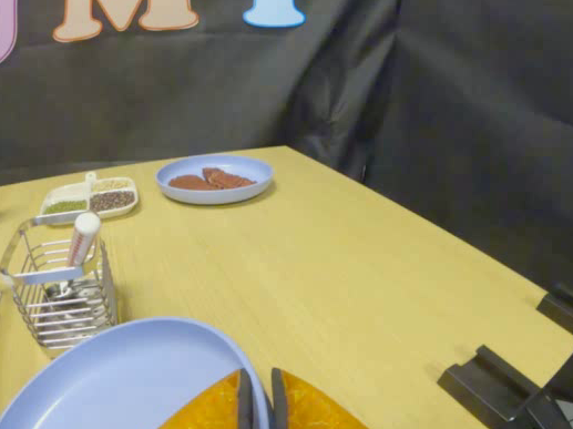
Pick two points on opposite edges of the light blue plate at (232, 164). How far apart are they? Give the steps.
Actual size ~ 19.7 cm
Opposite edges: (156, 179), (272, 179)
Apparent size = 272 - 156 = 116 px
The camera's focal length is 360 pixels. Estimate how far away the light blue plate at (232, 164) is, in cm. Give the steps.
Depth = focal length * actual size / apparent size = 360 * 19.7 / 116 = 61.1 cm
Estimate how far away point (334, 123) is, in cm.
91.3
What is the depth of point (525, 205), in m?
0.696
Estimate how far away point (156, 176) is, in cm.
57.0
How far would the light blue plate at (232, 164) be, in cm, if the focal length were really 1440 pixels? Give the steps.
Depth = focal length * actual size / apparent size = 1440 * 19.7 / 116 = 244.6 cm
